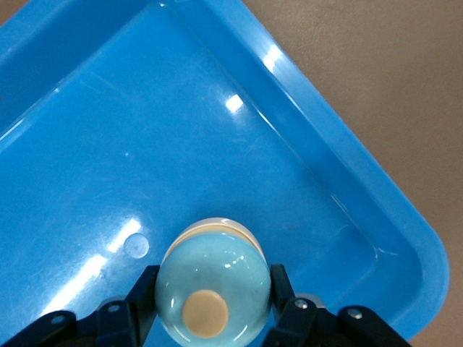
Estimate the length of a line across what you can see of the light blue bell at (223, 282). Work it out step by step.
Physical span ≈ 5.6 cm
Edge pixels: (156, 282), (270, 282)
Apparent span = 270 - 156 = 114 px
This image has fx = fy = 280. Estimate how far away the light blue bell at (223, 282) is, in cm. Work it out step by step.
Distance from the camera = focal length · physical span / apparent span = 280 · 5.6 / 114 = 13.8 cm
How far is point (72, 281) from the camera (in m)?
0.18
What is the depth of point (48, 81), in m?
0.17
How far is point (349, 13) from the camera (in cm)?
17.6
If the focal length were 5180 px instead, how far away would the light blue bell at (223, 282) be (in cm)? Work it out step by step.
Distance from the camera = focal length · physical span / apparent span = 5180 · 5.6 / 114 = 254.5 cm
